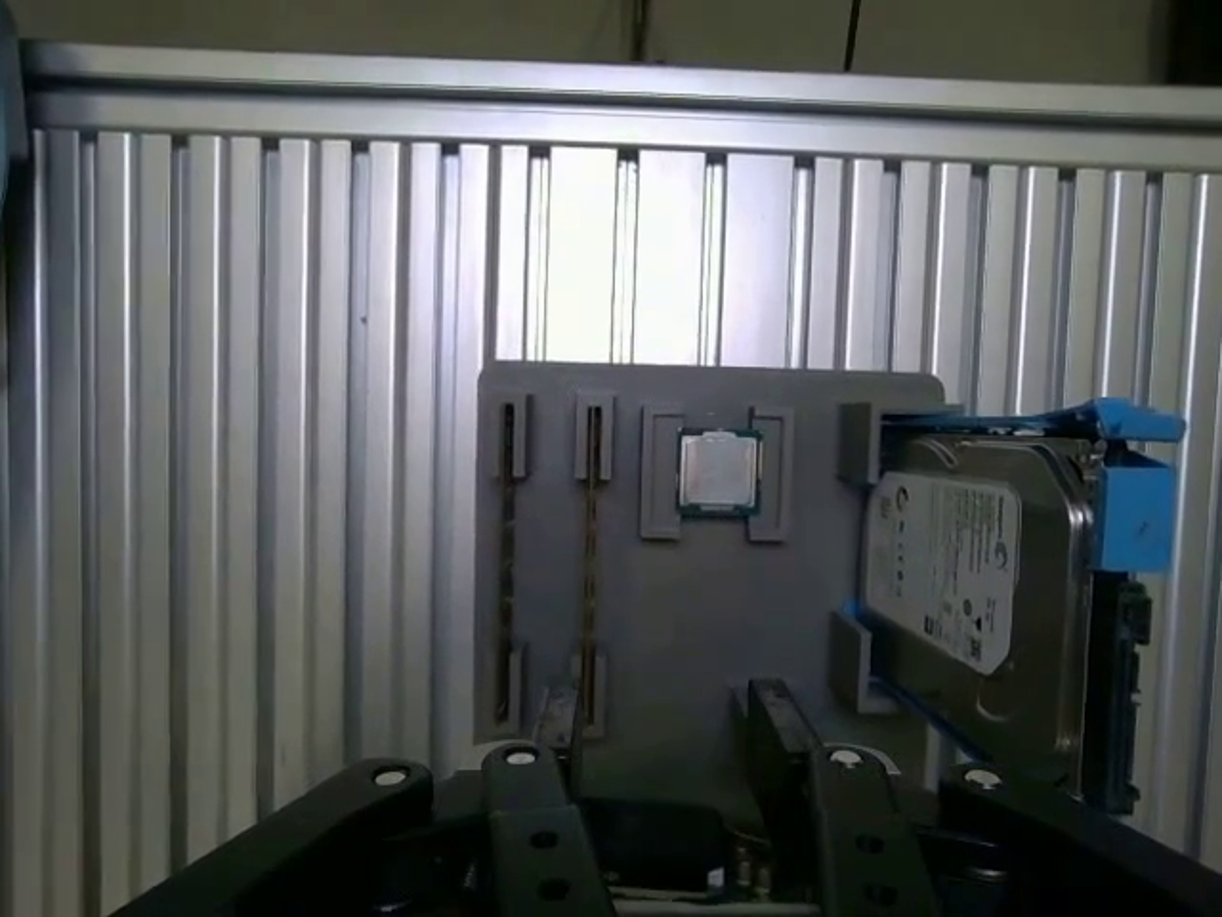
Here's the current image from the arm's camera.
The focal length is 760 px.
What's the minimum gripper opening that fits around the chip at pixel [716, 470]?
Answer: My estimate is 3.3 cm.
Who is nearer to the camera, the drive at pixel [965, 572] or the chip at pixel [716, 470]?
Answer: The drive is nearer the lens.
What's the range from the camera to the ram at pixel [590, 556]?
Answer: 33.1 cm or so.
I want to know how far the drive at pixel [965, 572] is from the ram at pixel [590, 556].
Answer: roughly 15.2 cm
